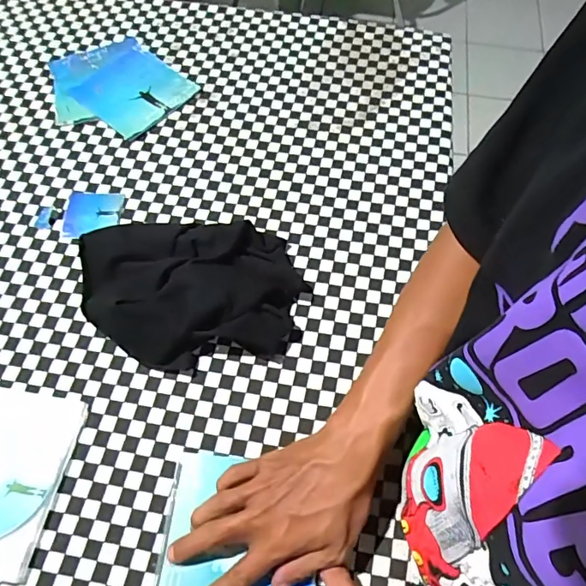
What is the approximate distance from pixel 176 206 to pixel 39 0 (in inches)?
19.20

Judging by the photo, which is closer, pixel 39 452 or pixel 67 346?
pixel 39 452

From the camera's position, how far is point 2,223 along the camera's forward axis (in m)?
0.550

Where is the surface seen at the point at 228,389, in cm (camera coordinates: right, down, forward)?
(-6.1, 9.1, 45.5)

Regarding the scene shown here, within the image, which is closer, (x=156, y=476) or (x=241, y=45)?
(x=156, y=476)

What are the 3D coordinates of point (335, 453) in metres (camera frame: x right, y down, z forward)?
(0.032, 0.122, 0.367)

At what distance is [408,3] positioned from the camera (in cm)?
232.6

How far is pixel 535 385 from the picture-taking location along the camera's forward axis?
0.215m

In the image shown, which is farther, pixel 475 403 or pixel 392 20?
pixel 392 20

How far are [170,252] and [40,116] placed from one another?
0.996 feet

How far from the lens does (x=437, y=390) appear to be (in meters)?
0.307

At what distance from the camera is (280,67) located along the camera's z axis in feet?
2.188

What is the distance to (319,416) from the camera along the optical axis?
0.443 metres

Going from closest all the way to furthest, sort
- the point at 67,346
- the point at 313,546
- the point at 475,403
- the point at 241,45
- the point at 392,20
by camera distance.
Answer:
the point at 475,403 < the point at 313,546 < the point at 67,346 < the point at 241,45 < the point at 392,20

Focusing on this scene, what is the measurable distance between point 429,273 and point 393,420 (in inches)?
4.57

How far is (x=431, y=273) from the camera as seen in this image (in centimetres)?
37.6

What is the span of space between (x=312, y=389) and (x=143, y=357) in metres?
0.166

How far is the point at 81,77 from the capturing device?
2.142 feet

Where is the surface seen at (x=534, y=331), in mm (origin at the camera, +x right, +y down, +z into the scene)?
(102, 16, 204)

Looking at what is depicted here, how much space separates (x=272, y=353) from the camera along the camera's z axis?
0.466m

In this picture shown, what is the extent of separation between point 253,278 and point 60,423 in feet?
0.728

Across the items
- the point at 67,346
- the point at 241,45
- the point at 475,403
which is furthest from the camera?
the point at 241,45

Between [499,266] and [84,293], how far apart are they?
39.2 centimetres
